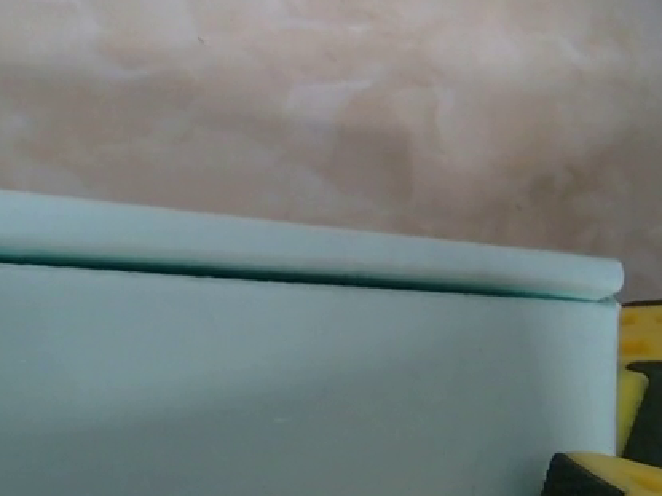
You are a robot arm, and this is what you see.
Tell me the sideways distance I'd have to cover to line up with the box at [200, 420]. Give it in inches.
0.2 inches left
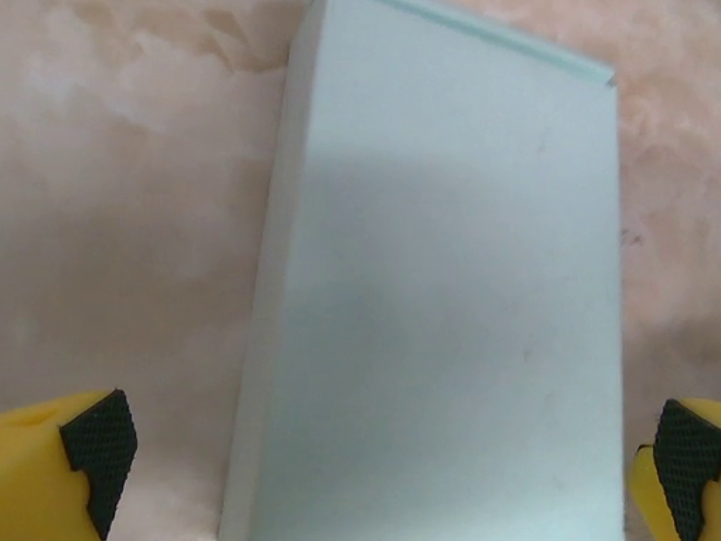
Tell me the sideways distance I'd have to cover to line up with the pale blue box at [432, 395]. Give it in inches.
0.4 inches right
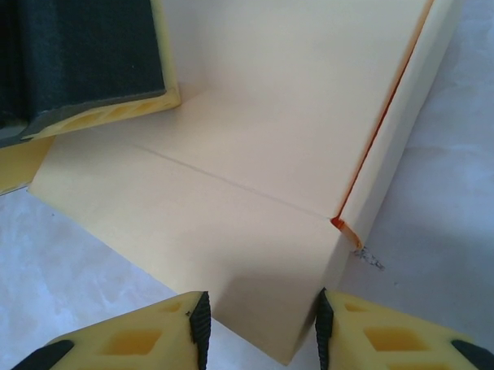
Tell me the sideways distance I'd have to cover to line up with the paper box at [223, 193]. Give it in inches.
0.5 inches left
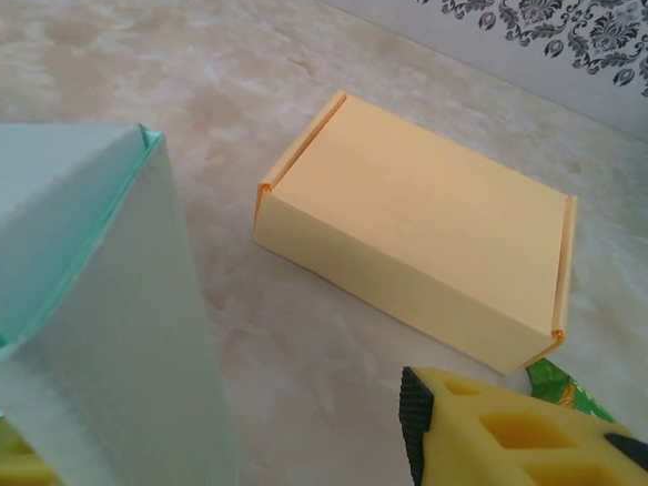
Tell me the sideways distance I'd have to cover to line up with the paper box at [449, 241]. Give it in inches.
2.9 inches right
